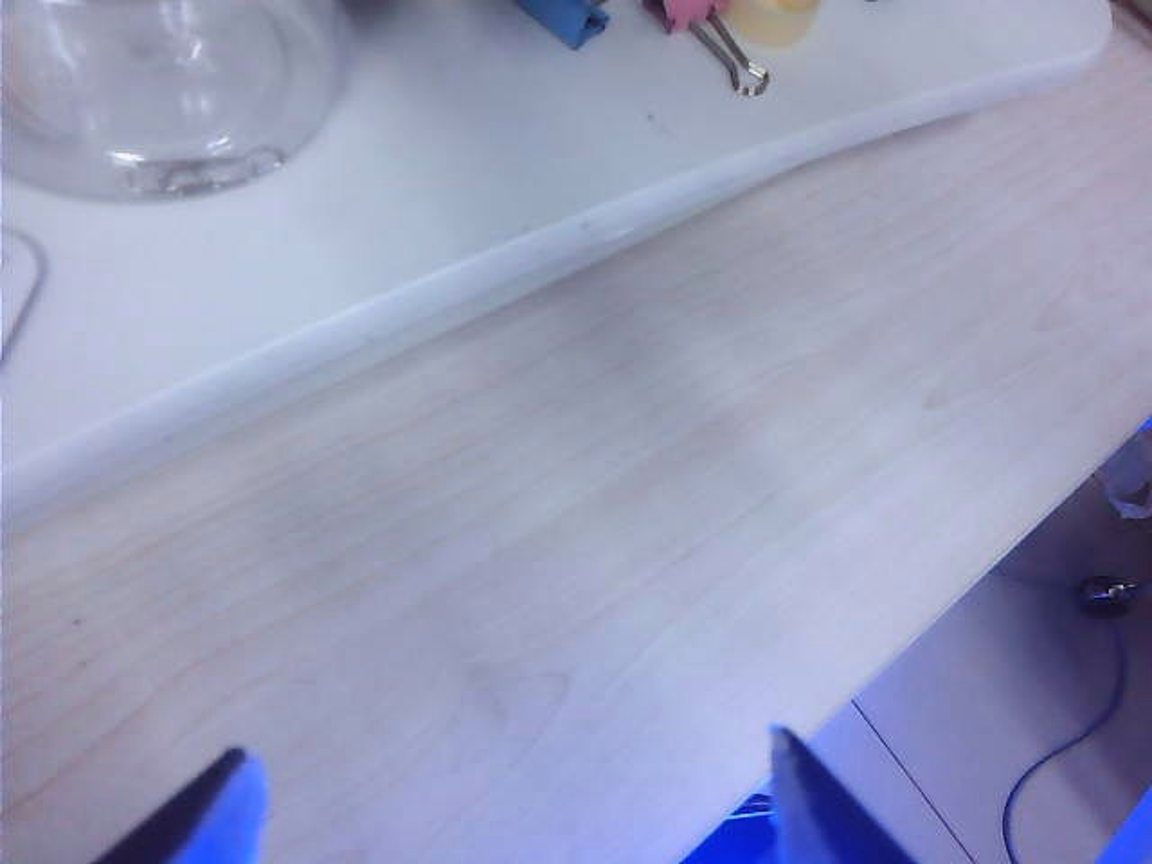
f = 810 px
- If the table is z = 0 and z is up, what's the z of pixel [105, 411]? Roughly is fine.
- 57 mm
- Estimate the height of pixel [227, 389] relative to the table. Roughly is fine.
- 52 mm
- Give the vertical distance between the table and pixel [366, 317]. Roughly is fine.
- 54 mm
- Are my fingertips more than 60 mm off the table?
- yes
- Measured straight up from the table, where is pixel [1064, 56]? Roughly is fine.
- 58 mm
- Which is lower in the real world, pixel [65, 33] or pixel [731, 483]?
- pixel [731, 483]
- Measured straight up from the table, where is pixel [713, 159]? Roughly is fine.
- 57 mm
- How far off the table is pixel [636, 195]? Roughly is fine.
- 56 mm
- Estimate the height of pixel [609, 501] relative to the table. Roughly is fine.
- 0 mm
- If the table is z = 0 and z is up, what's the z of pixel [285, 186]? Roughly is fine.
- 57 mm
